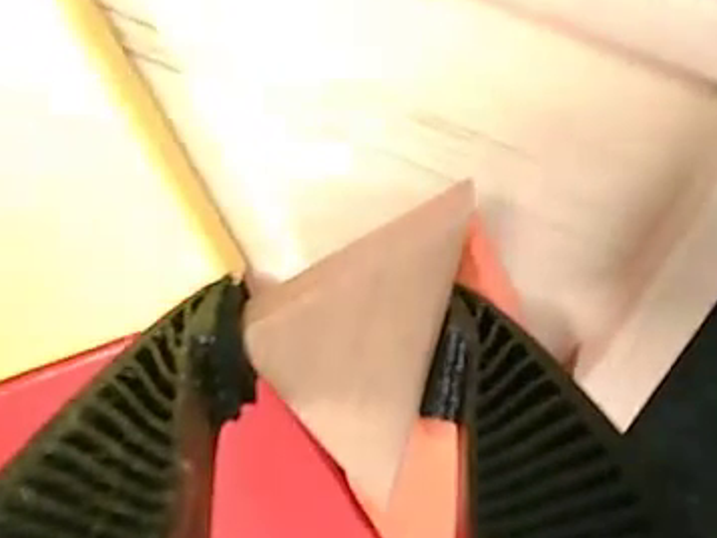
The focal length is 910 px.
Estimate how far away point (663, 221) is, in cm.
12.6
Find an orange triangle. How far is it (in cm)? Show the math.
Pixel: (344, 336)
Edges: (256, 295), (434, 344)
Span in pixels = √((434 - 256)² + (344 - 295)²) = 185 px
Actual span ≈ 2.5 cm
Distance from the camera = focal length · actual span / span in pixels = 910 · 2.5 / 185 = 12.3 cm
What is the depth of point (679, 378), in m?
0.142
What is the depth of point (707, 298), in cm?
12.8
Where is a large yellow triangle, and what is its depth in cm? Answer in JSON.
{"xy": [45, 217], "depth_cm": 12.5}
